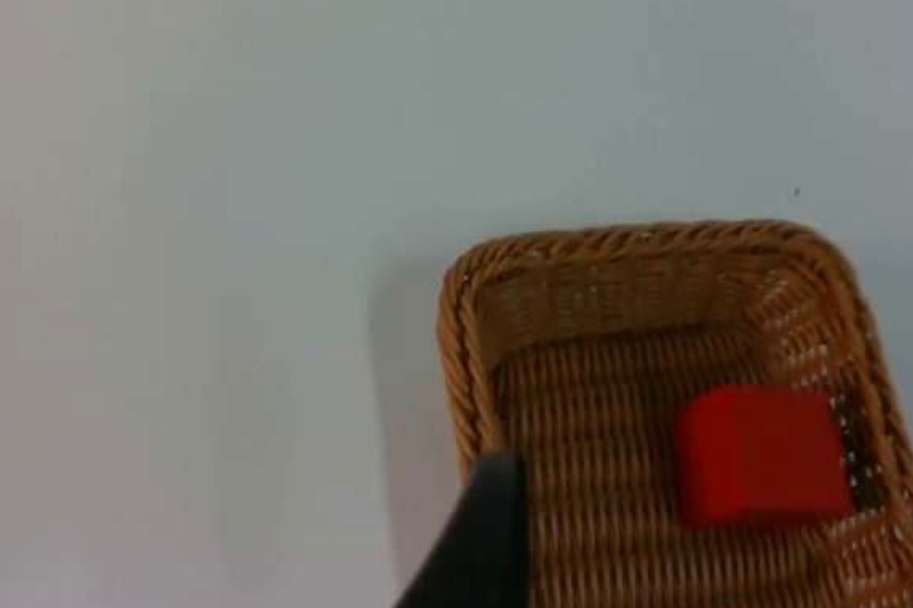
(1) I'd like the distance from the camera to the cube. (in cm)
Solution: ~39.9 centimetres
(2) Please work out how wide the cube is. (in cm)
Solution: ~7.0 centimetres
